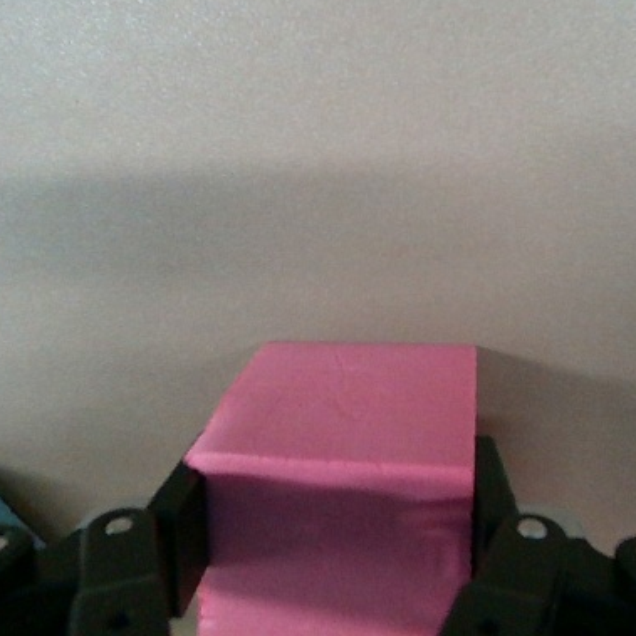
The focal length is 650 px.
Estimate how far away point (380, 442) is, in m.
0.13
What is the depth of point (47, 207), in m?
0.19
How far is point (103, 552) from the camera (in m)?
0.10
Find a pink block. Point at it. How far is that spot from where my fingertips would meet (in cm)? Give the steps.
Where the fingertips would meet: pixel (345, 486), depth ≈ 16.4 cm
Pink block: pixel (334, 455), depth ≈ 12.5 cm
Ahead = object depth - fingertip depth = 12.5 - 16.4 = -3.9 cm
Right of the fingertips ≈ 0.0 cm
Down from the fingertips ≈ -2.1 cm
Total distance = √(ahead² + right² + down²) = √((-3.9)² + 0.0² + (-2.1)²) = 4.4 cm
